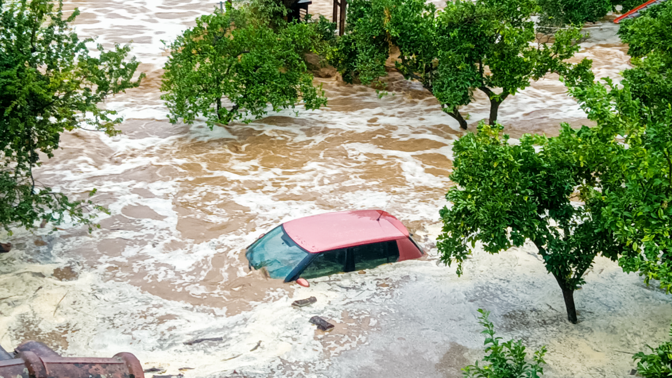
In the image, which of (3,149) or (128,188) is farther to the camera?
(128,188)

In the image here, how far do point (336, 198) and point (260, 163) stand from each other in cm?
322

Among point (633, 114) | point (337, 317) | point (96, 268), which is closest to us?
point (633, 114)

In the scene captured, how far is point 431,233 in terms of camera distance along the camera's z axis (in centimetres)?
1206

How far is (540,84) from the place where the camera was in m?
25.0

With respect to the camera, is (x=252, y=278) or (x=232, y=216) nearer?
(x=252, y=278)

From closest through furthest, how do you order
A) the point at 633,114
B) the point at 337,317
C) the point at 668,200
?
the point at 668,200
the point at 633,114
the point at 337,317

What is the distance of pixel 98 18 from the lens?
30.5 m

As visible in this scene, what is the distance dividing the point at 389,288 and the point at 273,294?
6.16ft

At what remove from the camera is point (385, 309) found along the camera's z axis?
29.8ft

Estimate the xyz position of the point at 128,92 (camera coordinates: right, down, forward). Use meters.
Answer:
(-7.64, -3.55, 21.98)

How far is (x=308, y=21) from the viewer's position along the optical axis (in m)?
25.0

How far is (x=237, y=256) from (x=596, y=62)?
74.0 ft

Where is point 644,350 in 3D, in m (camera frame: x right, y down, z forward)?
(4.32, 2.26, 8.34)

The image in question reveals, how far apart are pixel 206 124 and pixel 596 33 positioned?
22.4m

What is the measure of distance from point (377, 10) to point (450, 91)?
11.5 feet

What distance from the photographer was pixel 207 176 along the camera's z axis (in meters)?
15.6

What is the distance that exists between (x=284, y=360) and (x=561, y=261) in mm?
3947

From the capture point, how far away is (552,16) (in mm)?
27359

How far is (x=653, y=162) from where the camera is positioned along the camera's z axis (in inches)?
241

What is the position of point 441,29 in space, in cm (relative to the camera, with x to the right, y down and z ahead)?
(301, -454, 1703)

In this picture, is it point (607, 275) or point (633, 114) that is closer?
point (633, 114)

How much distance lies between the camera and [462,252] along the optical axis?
8133 mm
